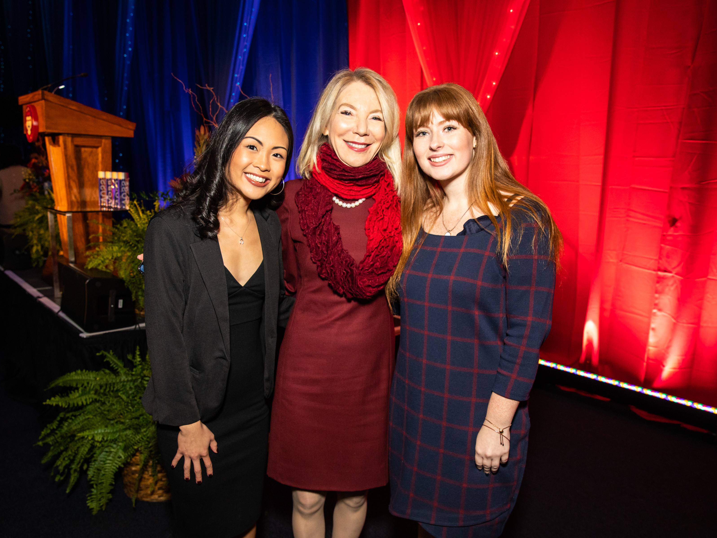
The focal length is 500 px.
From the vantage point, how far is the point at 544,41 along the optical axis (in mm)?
3288

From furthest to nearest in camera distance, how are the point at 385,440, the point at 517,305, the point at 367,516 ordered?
the point at 367,516 > the point at 385,440 > the point at 517,305

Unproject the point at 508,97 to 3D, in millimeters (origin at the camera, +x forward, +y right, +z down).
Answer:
(3464, 1049, -1193)

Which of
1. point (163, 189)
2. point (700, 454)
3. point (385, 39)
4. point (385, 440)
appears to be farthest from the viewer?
point (163, 189)

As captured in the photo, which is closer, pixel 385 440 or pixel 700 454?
pixel 385 440

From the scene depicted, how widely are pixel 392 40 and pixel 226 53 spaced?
2148 mm

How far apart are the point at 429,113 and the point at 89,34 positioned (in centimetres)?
675

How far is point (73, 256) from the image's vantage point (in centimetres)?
320

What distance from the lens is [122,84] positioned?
20.7 ft

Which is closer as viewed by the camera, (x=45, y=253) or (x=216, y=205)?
(x=216, y=205)

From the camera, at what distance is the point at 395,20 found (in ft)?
12.5

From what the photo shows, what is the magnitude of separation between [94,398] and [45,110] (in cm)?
179

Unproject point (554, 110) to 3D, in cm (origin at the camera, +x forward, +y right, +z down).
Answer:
(333, 131, -106)

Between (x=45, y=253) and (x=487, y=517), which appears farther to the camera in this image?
(x=45, y=253)

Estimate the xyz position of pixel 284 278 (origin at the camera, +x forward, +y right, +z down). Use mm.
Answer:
(1823, -267, 33)

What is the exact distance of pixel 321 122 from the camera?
1.74 m

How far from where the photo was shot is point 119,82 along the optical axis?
6310mm

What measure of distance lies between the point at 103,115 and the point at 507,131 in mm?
2716

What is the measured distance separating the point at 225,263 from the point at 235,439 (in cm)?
57

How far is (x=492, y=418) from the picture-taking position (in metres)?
1.35

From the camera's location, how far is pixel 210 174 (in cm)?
147

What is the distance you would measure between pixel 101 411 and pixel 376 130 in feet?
6.37

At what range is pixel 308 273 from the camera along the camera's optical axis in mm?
1664
